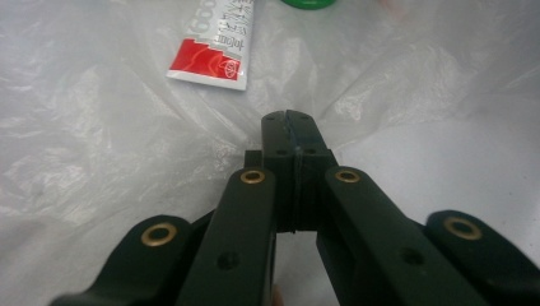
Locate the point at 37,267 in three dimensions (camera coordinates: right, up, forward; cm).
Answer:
(-7.4, -3.6, 8.7)

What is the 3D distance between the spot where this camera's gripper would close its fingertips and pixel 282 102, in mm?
22

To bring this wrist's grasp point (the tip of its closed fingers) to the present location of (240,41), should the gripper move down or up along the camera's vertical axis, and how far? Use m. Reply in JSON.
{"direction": "up", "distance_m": 0.048}

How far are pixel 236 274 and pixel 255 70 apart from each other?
0.320ft

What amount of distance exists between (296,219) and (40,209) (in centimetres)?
8.8

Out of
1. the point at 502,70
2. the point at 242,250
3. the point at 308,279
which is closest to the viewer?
the point at 242,250

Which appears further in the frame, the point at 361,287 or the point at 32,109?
the point at 32,109

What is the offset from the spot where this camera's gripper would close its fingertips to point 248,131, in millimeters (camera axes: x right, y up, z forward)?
(-13, 4, 6)

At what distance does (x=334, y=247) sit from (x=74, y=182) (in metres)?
0.093

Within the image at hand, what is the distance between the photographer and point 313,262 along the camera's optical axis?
9.1 cm

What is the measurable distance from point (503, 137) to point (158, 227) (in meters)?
0.144

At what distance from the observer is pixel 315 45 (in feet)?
0.450

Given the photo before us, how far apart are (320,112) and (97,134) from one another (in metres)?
0.091

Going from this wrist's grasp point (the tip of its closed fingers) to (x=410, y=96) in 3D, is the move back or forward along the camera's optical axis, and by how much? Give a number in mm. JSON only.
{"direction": "forward", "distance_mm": 21}

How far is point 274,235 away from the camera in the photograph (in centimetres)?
7.0

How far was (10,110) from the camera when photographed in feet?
0.358

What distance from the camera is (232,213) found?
66mm

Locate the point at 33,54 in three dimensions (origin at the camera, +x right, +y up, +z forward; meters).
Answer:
(-0.105, 0.044, 0.121)

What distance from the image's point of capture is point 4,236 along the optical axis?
9.1cm

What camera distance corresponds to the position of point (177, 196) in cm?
10.0

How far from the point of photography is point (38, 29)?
12.8cm

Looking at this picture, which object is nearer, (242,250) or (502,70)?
(242,250)

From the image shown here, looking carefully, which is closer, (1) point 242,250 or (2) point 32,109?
(1) point 242,250

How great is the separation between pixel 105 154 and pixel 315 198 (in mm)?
81

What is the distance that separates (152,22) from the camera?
0.443 feet

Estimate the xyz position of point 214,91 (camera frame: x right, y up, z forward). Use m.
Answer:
(-0.024, 0.027, 0.121)

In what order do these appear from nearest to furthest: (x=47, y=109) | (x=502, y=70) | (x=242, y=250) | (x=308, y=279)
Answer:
(x=242, y=250) < (x=308, y=279) < (x=47, y=109) < (x=502, y=70)
